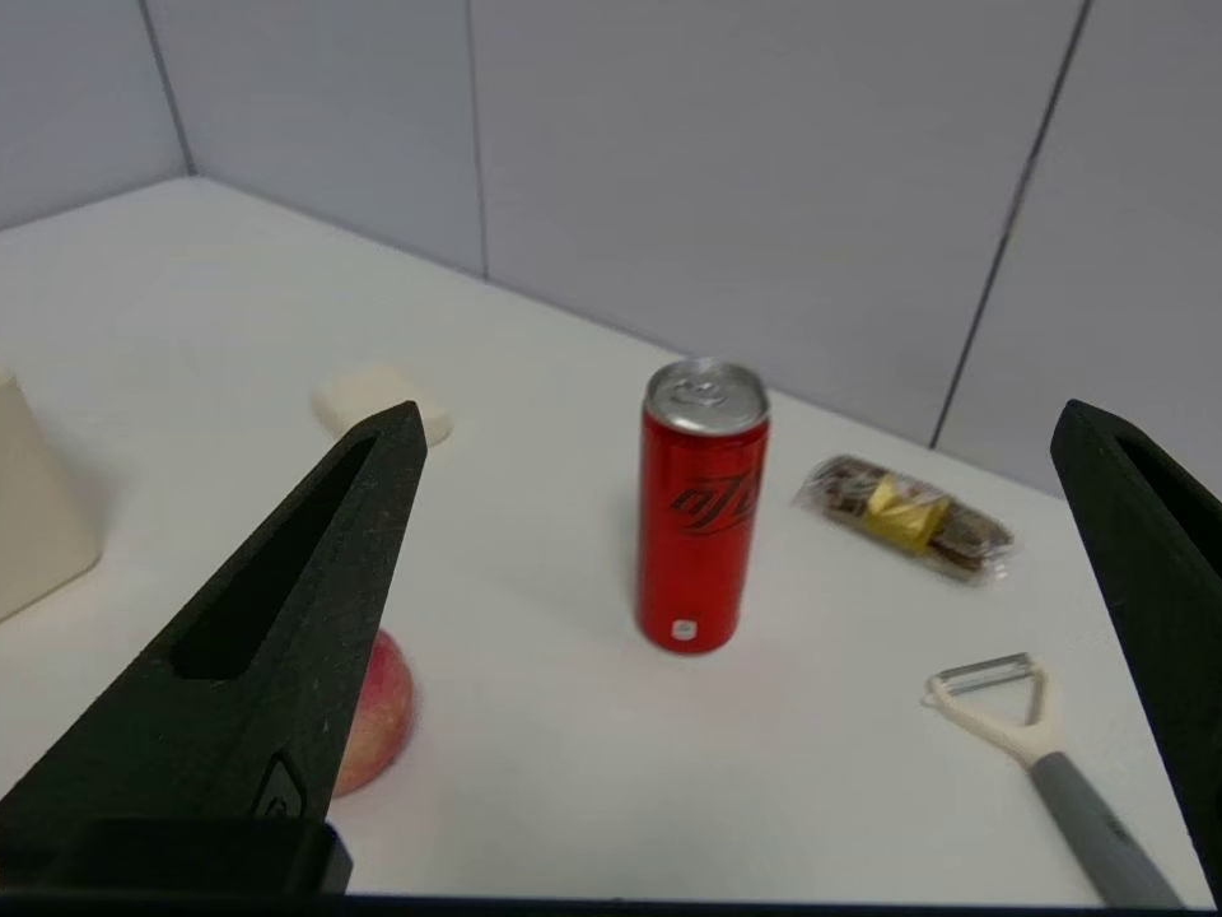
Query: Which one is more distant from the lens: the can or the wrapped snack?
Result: The wrapped snack
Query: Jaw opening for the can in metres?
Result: 0.052 meters
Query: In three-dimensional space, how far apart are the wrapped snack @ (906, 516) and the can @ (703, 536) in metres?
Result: 0.174 meters
